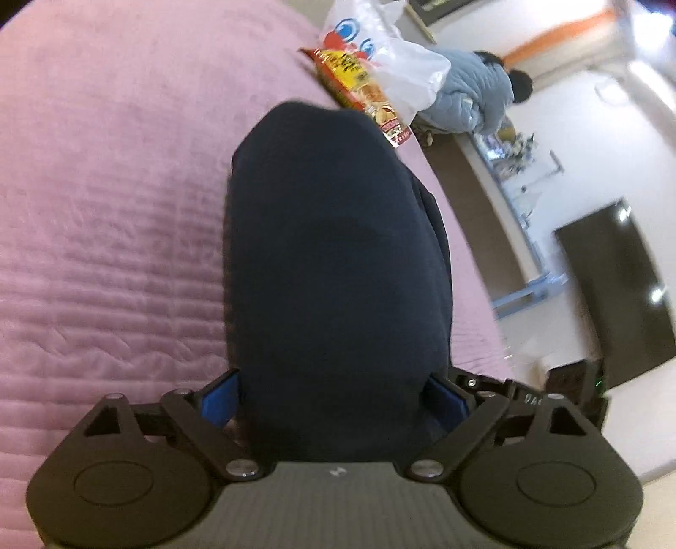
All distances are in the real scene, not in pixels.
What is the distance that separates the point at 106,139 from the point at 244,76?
0.189m

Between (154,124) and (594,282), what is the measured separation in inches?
76.42

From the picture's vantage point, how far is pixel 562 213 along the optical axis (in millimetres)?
1517

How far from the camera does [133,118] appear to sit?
0.419 ft

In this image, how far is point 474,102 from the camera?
1.104 meters

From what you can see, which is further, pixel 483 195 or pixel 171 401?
pixel 483 195

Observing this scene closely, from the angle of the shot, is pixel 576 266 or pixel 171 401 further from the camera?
pixel 576 266

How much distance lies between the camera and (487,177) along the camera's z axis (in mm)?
1349

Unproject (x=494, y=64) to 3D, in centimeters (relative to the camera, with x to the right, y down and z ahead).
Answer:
(72.5, -110.1, 101.7)

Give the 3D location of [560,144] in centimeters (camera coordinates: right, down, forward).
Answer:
(147.4, -104.9, 151.5)

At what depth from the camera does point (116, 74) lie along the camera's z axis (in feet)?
0.400

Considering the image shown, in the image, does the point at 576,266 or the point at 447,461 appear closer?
the point at 447,461

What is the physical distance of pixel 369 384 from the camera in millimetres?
126

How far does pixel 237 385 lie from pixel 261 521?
8.7cm

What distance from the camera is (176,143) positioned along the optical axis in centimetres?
15.0

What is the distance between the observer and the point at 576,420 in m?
0.068

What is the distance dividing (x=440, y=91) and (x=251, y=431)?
137.0 cm

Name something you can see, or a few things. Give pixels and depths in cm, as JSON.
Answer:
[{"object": "pale blue padded jacket", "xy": [478, 93], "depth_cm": 106.9}, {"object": "pink quilted bedspread", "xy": [118, 220], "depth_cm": 11.3}]
